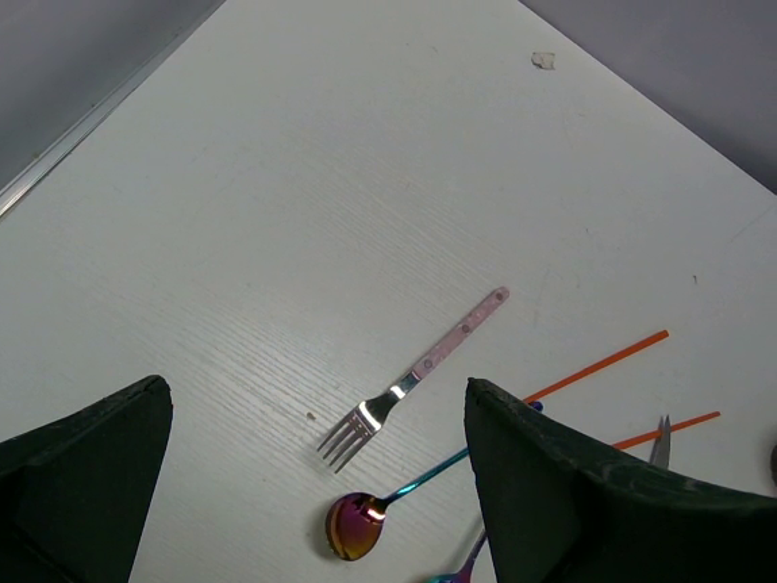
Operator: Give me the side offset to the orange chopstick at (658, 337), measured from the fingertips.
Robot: Right: 30.1cm
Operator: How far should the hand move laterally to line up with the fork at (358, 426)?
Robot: Right: 2.2cm
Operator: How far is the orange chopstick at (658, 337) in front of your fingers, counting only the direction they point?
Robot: About 22.0cm
